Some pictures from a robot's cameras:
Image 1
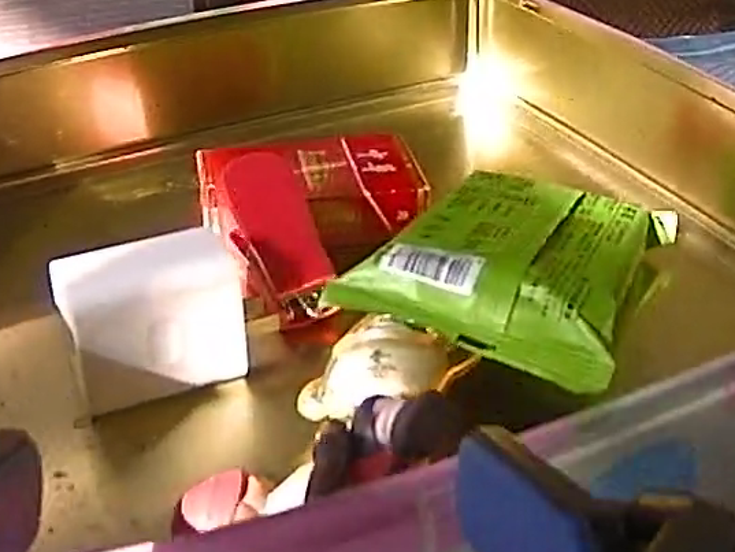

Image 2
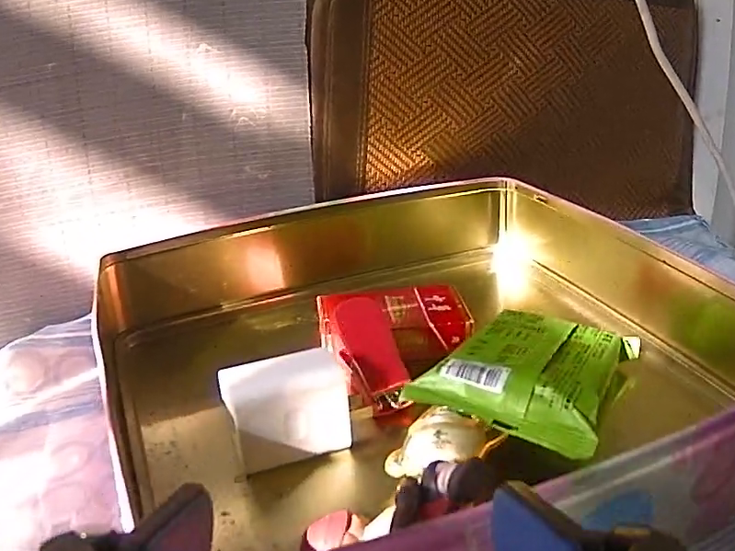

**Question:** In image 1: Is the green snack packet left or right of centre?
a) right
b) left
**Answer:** a) right

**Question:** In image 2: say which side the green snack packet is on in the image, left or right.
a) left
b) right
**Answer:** b) right

